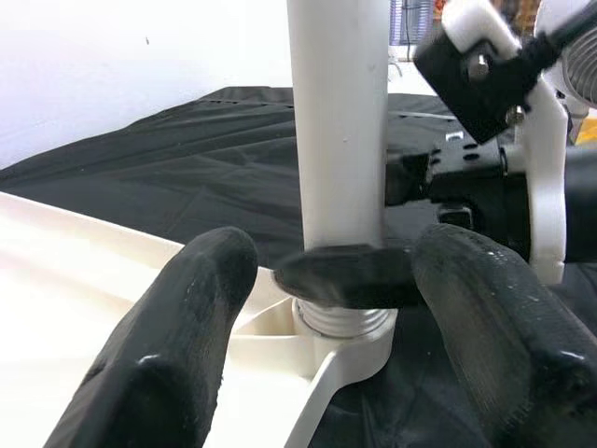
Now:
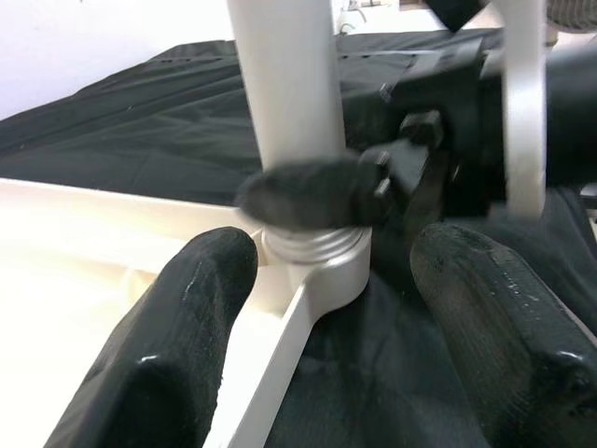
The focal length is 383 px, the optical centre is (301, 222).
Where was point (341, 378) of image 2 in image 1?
[366, 432]
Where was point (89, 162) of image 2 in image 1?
[141, 194]
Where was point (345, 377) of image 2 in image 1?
[370, 432]
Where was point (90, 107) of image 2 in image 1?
[144, 140]
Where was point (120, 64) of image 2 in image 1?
[173, 101]
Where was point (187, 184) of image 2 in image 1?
[231, 225]
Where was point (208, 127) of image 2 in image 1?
[252, 172]
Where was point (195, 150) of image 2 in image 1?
[239, 193]
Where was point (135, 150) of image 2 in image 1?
[184, 187]
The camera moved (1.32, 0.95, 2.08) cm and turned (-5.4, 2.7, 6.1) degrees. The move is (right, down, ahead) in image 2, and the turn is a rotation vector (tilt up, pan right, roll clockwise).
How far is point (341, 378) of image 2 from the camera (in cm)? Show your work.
In image 1: (366, 432)
Lens distortion: small
Corrected for the turn = (366, 432) rotated by (5.4, -2.7, -6.1) degrees = (364, 379)
Parallax in x = 364 - 341 = 23 px
Pixels from centre = 364 - 301 = 63 px
Depth = (focal length · move right - pixels from centre · move ahead) / parallax = (383 · 1.32 - 63 · 2.08) / 23 = (505.56 - 131.04) / 23 = 374.52 / 23 = 16.3 cm
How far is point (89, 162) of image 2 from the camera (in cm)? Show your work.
In image 1: (141, 194)
Lens distortion: small
Corrected for the turn = (141, 194) rotated by (5.4, -2.7, -6.1) degrees = (114, 175)
Parallax in x = 114 - 89 = 25 px
Pixels from centre = 114 - 301 = -187 px
Depth = (focal length · move right - pixels from centre · move ahead) / parallax = (383 · 1.32 - (-187) · 2.08) / 25 = (505.56 - (-388.96)) / 25 = 894.52 / 25 = 35.8 cm
